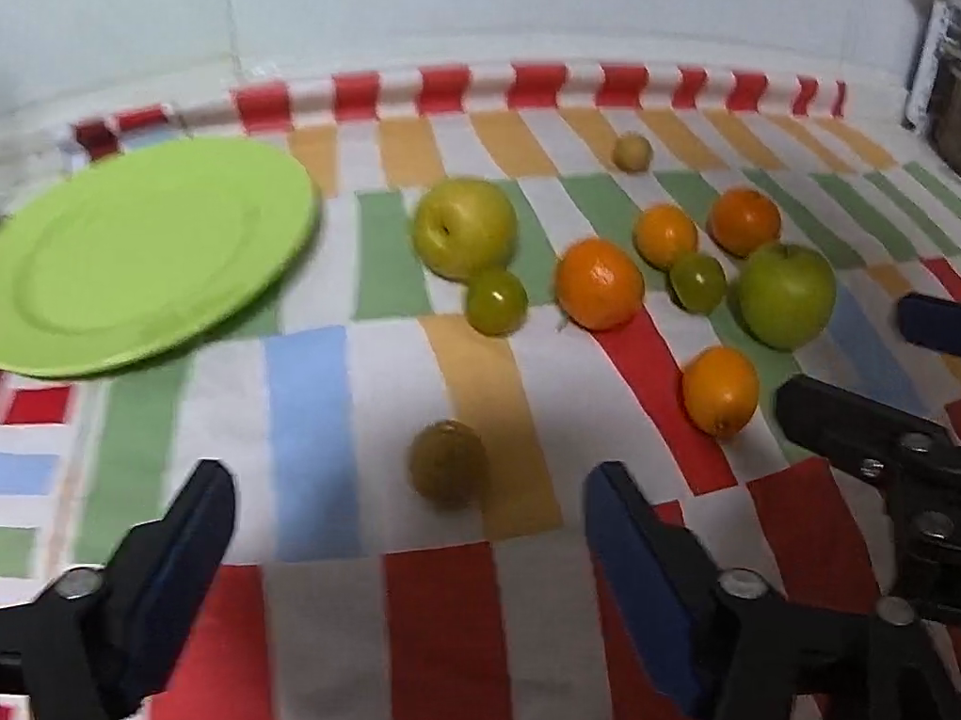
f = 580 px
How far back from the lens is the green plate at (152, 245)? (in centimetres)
about 31.1 centimetres

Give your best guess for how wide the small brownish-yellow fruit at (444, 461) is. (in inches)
about 1.0 inches

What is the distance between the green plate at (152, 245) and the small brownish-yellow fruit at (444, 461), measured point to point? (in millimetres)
about 225 millimetres

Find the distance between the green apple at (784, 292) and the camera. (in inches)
about 8.5 inches

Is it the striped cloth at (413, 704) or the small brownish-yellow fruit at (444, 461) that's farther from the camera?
the small brownish-yellow fruit

